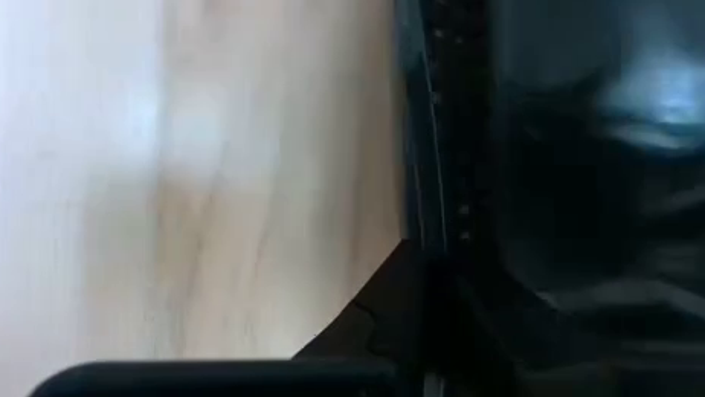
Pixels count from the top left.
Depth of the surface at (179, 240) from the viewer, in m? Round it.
It's 0.14 m away.
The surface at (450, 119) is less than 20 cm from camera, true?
yes
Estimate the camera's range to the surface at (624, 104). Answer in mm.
Depth: 143 mm.
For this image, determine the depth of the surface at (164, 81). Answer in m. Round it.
The camera is 0.13 m from the surface at (164, 81).
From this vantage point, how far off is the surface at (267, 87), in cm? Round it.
The camera is 13 cm from the surface at (267, 87).
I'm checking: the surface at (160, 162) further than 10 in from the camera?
no
